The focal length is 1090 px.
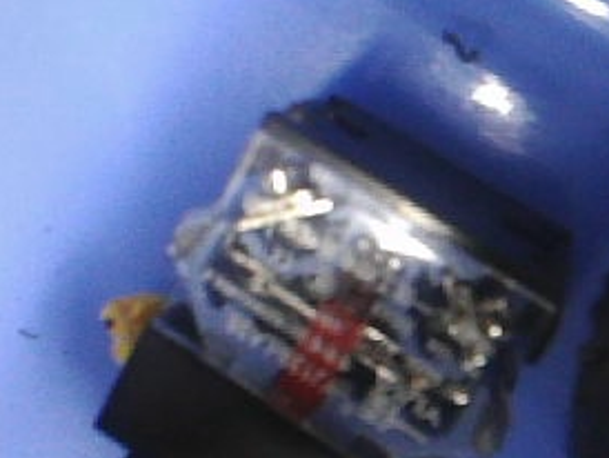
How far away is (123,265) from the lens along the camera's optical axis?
0.481 ft

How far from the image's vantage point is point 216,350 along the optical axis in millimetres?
110

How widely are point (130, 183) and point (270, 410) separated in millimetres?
47

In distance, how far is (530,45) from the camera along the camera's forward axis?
0.113 metres

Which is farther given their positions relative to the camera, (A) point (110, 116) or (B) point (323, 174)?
(A) point (110, 116)

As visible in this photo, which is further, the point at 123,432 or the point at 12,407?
the point at 12,407

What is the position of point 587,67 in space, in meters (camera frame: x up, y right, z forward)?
(0.016, 0.028, 0.109)

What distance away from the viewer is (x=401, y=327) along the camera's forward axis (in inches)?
4.10

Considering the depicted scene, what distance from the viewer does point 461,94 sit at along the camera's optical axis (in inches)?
5.00

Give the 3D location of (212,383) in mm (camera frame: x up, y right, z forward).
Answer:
(-15, -9, 110)

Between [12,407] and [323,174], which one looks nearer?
[323,174]

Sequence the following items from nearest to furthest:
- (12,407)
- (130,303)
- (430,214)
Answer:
(430,214) < (130,303) < (12,407)

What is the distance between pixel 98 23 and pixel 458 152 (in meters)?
0.050

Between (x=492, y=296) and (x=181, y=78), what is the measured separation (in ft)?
0.182

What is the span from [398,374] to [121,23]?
0.203 feet

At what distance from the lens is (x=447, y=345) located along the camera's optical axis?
0.103 meters

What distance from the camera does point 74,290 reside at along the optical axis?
0.150 meters

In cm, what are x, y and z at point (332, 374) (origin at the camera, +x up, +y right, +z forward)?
(-1.4, 0.3, 10.6)

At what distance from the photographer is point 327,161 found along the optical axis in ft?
0.338

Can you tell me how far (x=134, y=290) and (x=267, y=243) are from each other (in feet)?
0.148

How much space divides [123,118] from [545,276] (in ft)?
0.208

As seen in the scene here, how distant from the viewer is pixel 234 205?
107 millimetres

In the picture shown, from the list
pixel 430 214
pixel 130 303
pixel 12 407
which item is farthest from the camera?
pixel 12 407
